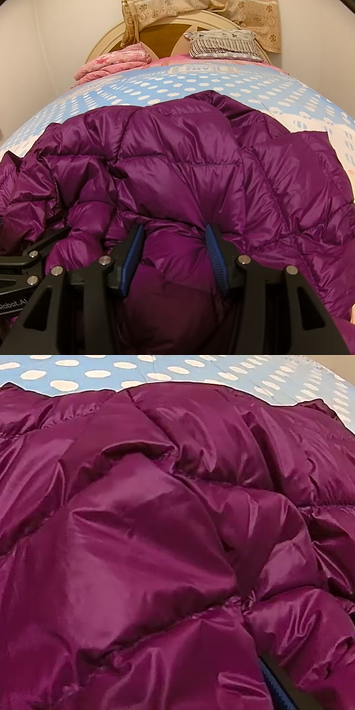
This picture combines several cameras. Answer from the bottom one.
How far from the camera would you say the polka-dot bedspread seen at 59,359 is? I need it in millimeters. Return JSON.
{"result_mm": 374}

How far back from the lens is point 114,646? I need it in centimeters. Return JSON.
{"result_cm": 7.0}

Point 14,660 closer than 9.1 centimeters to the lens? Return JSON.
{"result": true}

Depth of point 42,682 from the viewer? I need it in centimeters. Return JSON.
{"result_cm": 6.7}

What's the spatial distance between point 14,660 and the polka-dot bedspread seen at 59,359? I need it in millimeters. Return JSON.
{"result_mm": 413}

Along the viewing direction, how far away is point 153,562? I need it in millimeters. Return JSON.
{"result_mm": 82}

